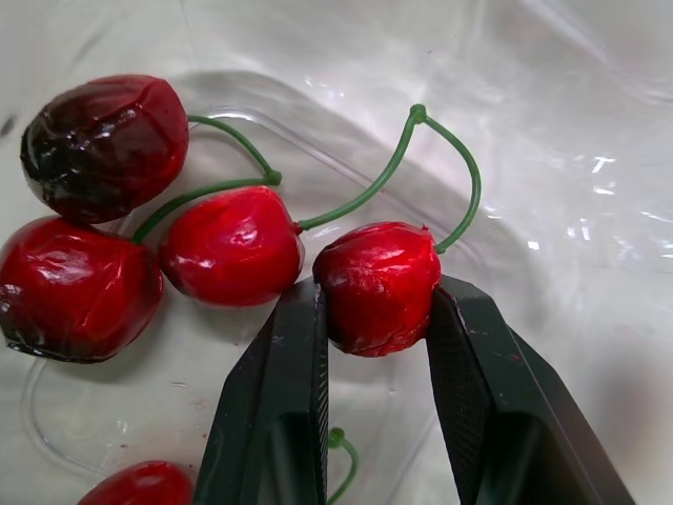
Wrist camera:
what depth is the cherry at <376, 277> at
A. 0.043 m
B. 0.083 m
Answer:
B.
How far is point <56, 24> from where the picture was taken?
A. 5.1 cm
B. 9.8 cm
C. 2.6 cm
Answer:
B.
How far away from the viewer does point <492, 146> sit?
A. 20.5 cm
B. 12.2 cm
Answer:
B.
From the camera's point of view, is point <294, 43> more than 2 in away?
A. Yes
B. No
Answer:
A.
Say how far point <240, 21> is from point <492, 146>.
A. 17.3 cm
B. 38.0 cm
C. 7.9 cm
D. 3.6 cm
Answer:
C.
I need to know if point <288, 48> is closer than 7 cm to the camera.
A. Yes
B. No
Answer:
B.
